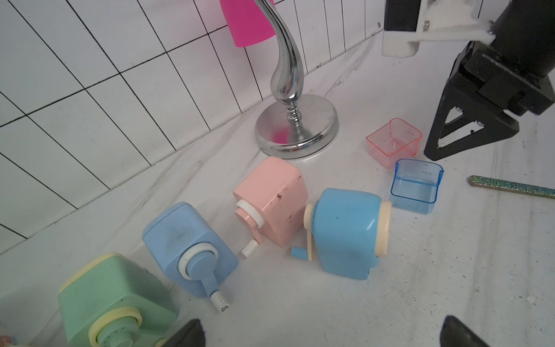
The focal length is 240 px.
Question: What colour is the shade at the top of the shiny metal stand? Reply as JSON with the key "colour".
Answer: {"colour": "pink"}

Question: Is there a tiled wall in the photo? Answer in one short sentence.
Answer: Yes, there is a wall of white tiles.

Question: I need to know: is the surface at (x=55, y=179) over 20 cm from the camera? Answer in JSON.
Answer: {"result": true}

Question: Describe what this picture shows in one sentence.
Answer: Several pastel pump-style bottles lie on a pale marbled surface near a shiny metal lamp-like stand, two small clear-coloured containers and a black robot gripper, with white tiles behind.

